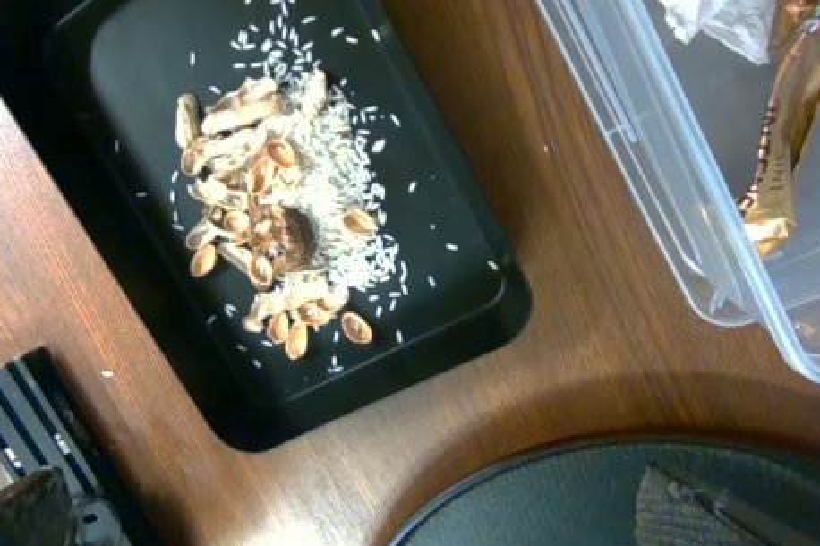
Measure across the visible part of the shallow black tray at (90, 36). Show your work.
True size ≈ 19.0 cm
Opposite edges: (98, 245), (414, 74)
Size in pixels = sqrt((414 - 98)^2 + (245 - 74)^2) = 359 px
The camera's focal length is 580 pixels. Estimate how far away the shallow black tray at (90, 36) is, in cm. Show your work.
Depth = focal length * true size / size in pixels = 580 * 19.0 / 359 = 30.7 cm
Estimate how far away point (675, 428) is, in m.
0.32
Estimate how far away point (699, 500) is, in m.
0.08
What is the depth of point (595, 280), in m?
0.31
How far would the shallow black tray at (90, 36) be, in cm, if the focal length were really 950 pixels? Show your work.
Depth = focal length * true size / size in pixels = 950 * 19.0 / 359 = 50.3 cm
